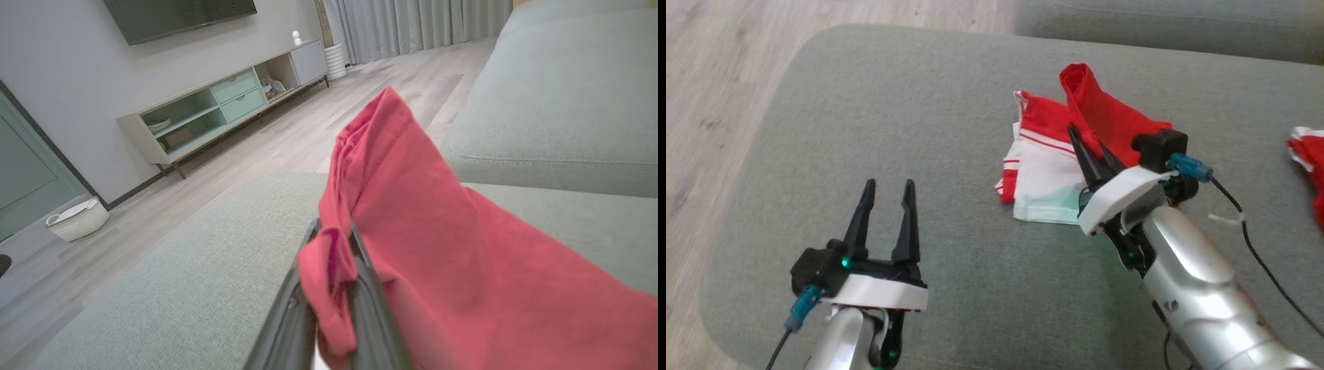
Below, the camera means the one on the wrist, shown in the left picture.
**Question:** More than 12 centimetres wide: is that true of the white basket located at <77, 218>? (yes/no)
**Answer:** Yes

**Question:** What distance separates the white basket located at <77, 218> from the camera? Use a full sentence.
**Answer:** Measured from the camera, the white basket located at <77, 218> is 150.2 centimetres away.

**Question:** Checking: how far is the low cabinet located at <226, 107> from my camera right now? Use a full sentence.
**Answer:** The depth of the low cabinet located at <226, 107> is 193.8 centimetres.

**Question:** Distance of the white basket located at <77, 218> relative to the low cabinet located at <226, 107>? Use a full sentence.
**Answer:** Between the low cabinet located at <226, 107> and the white basket located at <77, 218>, the distance is 121.0 centimetres.

